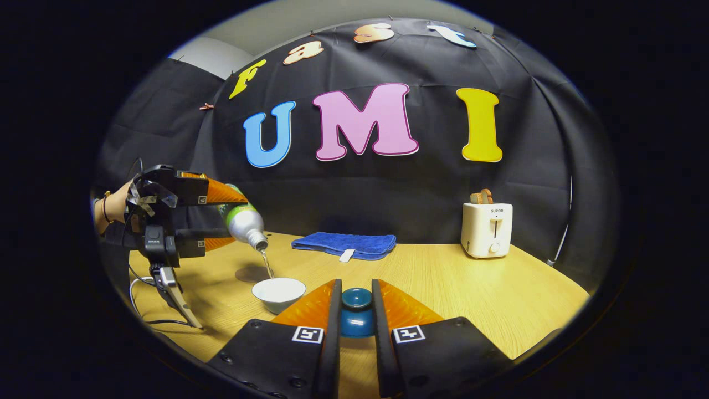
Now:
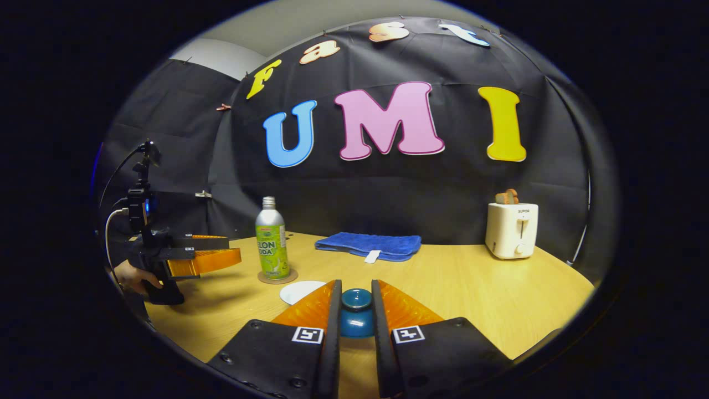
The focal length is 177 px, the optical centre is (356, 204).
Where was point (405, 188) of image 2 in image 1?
[379, 188]
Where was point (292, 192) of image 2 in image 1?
[269, 192]
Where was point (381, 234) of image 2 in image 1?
[357, 234]
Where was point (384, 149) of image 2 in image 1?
[359, 150]
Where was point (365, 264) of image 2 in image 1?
[339, 263]
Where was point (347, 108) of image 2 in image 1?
[324, 109]
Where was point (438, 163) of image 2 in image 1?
[412, 163]
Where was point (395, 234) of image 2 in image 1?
[370, 233]
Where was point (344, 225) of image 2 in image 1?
[320, 225]
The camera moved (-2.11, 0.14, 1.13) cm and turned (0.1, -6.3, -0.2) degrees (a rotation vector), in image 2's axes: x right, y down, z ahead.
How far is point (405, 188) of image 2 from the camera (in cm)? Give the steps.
In image 1: (379, 188)
Lens distortion: small
With the camera's turn undone = (379, 188) rotated by (-0.1, 6.3, 0.2) degrees = (399, 188)
Shift in x = 399 - 405 = -6 px, too small to triangulate
Estimated depth ≈ 59.9 cm
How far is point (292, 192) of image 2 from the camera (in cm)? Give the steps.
In image 1: (269, 192)
Lens distortion: too large to triangulate
Estimated depth ≈ 82.8 cm
